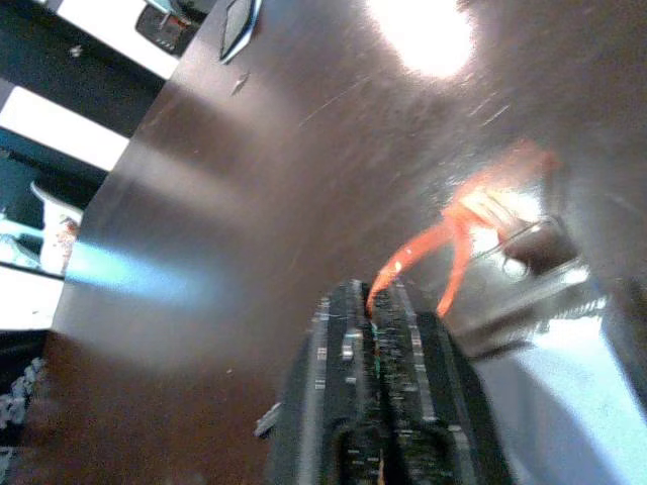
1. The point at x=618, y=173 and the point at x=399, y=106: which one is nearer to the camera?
the point at x=618, y=173
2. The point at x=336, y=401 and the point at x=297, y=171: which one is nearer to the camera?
the point at x=336, y=401
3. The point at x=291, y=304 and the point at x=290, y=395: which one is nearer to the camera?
the point at x=290, y=395
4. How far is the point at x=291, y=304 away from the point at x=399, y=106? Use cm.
9 centimetres
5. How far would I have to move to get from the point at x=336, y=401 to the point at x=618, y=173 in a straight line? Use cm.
8 centimetres
